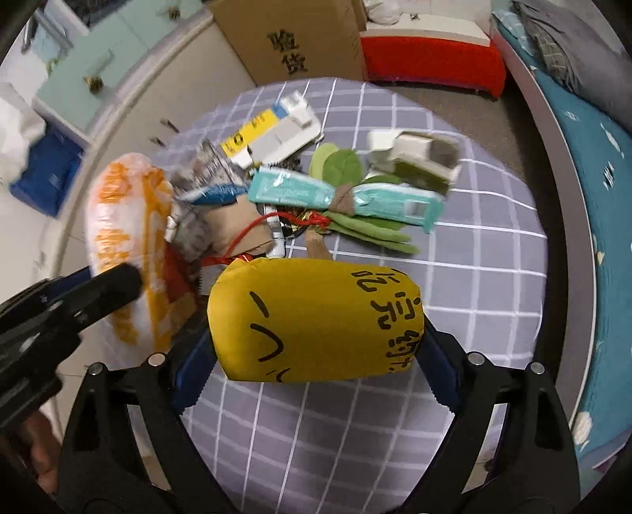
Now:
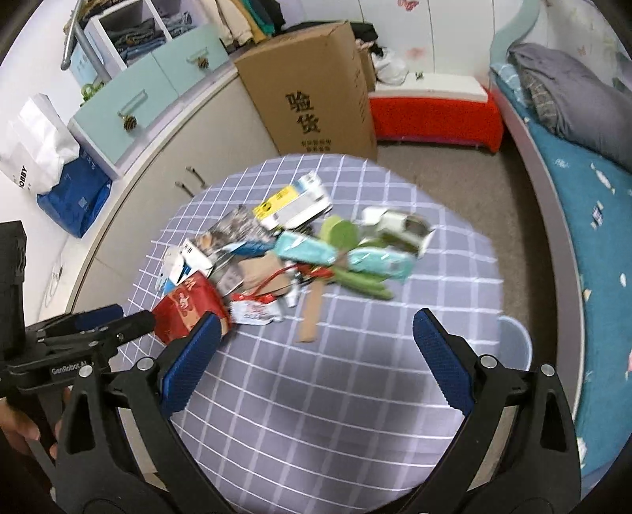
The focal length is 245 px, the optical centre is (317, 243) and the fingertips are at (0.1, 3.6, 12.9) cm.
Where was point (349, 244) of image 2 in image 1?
[350, 181]
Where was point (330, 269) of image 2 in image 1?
[325, 214]
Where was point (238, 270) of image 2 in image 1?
[207, 225]
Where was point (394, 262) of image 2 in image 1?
[414, 204]
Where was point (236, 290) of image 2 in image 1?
[206, 252]
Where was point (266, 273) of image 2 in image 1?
[240, 226]
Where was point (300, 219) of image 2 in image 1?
[282, 152]
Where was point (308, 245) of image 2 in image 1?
[294, 183]
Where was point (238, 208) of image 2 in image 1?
[202, 145]
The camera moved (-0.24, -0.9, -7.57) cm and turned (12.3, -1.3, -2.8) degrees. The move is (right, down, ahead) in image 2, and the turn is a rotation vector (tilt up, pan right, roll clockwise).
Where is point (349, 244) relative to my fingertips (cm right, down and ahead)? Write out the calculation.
Same point in image 1: (350, 181)
Lens distortion: small
Corrected for the turn = (350, 181) rotated by (-12.3, 1.3, 2.8) degrees = (356, 236)
Parallax in y = 236 - 244 = -8 px, too small to triangulate
Depth by eye ≈ 27.4 cm
Right of the camera = (x - centre x) * depth / focal length = (349 - 317) * 27.4 / 245 = 3.6 cm
Down from the camera = (y - centre y) * depth / focal length = (244 - 243) * 27.4 / 245 = 0.1 cm
From the fingertips = (right, down, depth) - fingertips = (3.6, 0.1, 27.4) - (0.1, 3.6, 12.9) = (3.5, -3.5, 14.5) cm
Would the fingertips close on that exact spot? no
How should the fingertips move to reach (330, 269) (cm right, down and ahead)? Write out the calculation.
Same point in image 1: (325, 214)
Lens distortion: small
Corrected for the turn = (325, 214) rotated by (-12.3, 1.3, 2.8) degrees = (331, 267)
Parallax in y = 267 - 269 = -2 px, too small to triangulate
Depth by eye ≈ 25.6 cm
Right of the camera = (x - centre x) * depth / focal length = (330 - 317) * 25.6 / 245 = 1.4 cm
Down from the camera = (y - centre y) * depth / focal length = (269 - 243) * 25.6 / 245 = 2.7 cm
From the fingertips = (right, down, depth) - fingertips = (1.4, 2.7, 25.6) - (0.1, 3.6, 12.9) = (1.3, -0.9, 12.7) cm
Would the fingertips close on that exact spot? no
